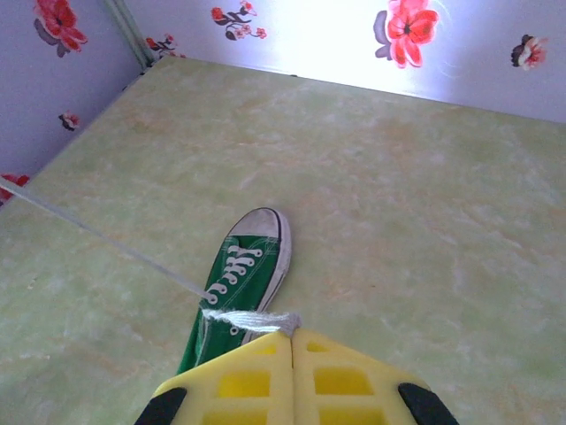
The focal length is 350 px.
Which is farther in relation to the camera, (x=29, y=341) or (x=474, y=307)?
(x=29, y=341)

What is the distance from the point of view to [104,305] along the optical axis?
17.92 inches

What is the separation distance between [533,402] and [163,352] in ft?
1.259

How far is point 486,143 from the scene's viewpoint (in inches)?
18.99

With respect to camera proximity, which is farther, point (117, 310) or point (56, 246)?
point (56, 246)

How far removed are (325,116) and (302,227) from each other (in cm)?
21.5

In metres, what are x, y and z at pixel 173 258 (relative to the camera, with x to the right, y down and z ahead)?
(-0.155, 0.062, 0.476)

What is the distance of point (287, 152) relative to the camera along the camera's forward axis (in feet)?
1.789

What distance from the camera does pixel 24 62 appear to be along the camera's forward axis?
632mm

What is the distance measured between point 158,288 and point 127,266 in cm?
6.6

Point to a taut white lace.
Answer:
(253, 320)

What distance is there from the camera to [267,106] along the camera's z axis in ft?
2.027

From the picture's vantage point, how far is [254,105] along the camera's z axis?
627mm

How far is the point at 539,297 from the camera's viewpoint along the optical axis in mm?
361

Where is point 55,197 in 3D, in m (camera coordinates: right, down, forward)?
(-0.398, -0.026, 0.590)

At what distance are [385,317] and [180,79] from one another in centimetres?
61.9

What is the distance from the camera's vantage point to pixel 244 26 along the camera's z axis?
0.620 metres

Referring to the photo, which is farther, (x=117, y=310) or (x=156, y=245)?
(x=156, y=245)
